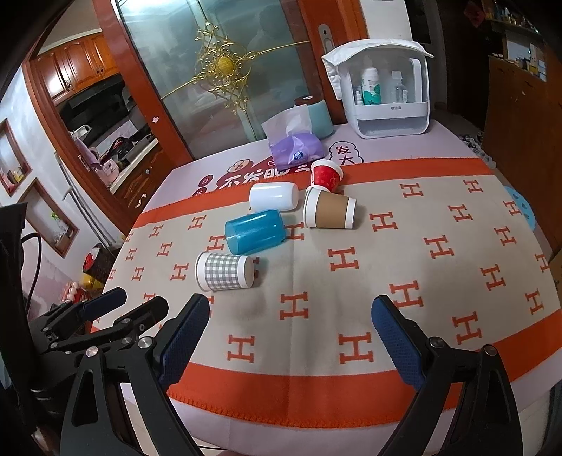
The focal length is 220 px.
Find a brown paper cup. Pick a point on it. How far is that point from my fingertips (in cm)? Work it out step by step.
Where the fingertips would meet: pixel (292, 300), depth ≈ 12.9 cm
Brown paper cup: pixel (326, 209), depth ≈ 36.7 cm
Forward = object depth - fingertip depth = 36.7 - 12.9 = 23.8 cm
Right of the fingertips ≈ 6.2 cm
Down from the fingertips ≈ -9.0 cm
Straight-line distance = sqrt(forward^2 + right^2 + down^2) = sqrt(23.8^2 + 6.2^2 + (-9.0)^2) = 26.2 cm
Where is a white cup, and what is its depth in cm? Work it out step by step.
Pixel: (268, 195)
Edge pixels: (249, 197), (298, 195)
Apparent size = sqrt((298 - 249)^2 + (197 - 195)^2) = 49 px
Physical size ≈ 10.4 cm
Depth = focal length * physical size / apparent size = 220 * 10.4 / 49 = 46.7 cm
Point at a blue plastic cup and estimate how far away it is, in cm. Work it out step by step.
Pixel: (252, 233)
Edge pixels: (226, 240), (283, 224)
Apparent size = sqrt((283 - 226)^2 + (240 - 224)^2) = 59 px
Physical size ≈ 11.1 cm
Depth = focal length * physical size / apparent size = 220 * 11.1 / 59 = 41.4 cm
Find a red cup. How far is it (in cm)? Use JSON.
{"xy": [326, 174], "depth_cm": 42.2}
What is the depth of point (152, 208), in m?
0.69
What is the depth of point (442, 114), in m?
2.06
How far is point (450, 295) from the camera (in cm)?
26.3
